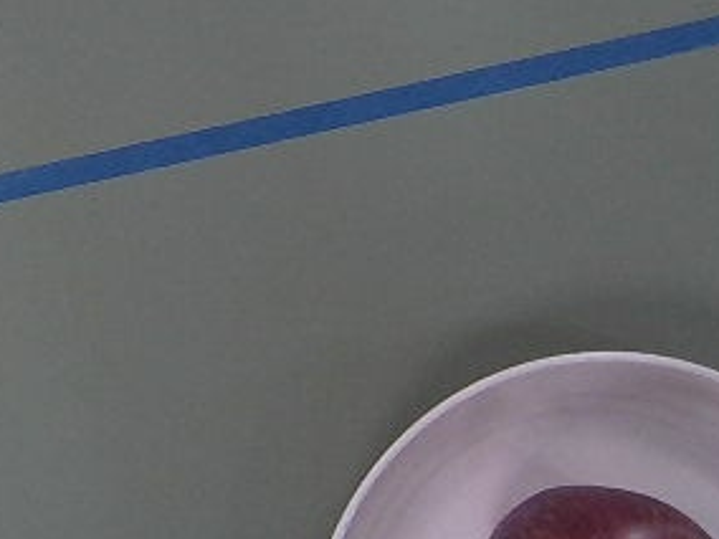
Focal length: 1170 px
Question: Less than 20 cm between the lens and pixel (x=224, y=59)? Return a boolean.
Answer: False

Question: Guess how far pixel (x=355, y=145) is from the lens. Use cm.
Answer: Around 42.4 cm

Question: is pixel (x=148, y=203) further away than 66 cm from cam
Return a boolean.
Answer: False

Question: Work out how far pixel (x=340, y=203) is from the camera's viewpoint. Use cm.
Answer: Around 42.3 cm

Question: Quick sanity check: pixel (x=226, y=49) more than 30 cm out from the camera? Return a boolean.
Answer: True

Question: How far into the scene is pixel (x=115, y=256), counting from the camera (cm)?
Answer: Around 41.1 cm

